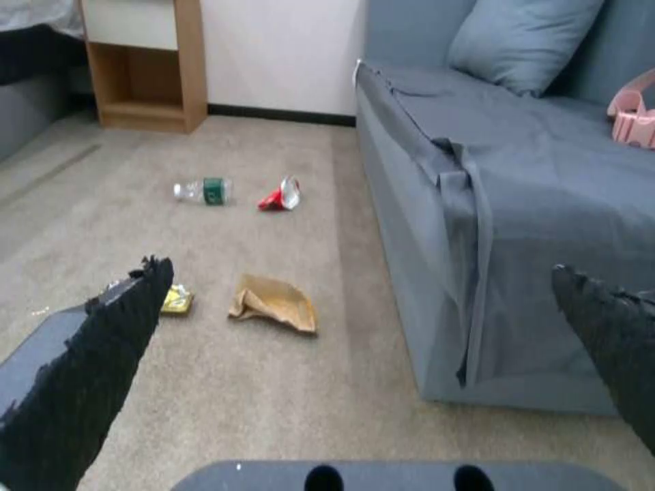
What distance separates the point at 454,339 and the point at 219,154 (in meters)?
1.169

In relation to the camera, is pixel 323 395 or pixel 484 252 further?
pixel 323 395

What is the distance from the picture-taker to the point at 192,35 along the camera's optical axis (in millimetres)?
1550

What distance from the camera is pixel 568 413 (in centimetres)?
56.5

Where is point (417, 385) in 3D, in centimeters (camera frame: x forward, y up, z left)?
(59.5, -18.7, -15.9)

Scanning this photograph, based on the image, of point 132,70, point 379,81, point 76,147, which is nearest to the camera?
point 379,81

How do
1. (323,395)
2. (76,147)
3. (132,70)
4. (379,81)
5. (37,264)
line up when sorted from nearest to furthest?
(323,395) → (37,264) → (379,81) → (76,147) → (132,70)

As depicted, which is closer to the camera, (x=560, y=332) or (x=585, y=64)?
(x=560, y=332)

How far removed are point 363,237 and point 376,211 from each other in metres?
0.071

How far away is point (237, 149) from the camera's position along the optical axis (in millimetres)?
1448

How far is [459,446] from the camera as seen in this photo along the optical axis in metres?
0.518

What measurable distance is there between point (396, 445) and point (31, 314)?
0.707m

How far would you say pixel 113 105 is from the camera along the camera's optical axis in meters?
1.519

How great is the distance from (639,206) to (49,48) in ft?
5.897

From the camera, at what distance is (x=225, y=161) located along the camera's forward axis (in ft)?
4.354

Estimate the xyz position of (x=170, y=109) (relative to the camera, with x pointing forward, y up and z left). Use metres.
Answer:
(1.541, 0.480, 0.734)

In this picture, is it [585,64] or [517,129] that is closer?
[517,129]

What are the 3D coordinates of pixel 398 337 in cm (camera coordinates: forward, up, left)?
(68.1, -14.1, -14.2)

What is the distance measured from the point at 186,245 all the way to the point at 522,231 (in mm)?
764

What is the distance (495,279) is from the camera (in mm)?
398

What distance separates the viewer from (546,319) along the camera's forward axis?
42.2 centimetres

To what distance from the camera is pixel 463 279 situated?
41.4 cm

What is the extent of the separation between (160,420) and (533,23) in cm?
123.0
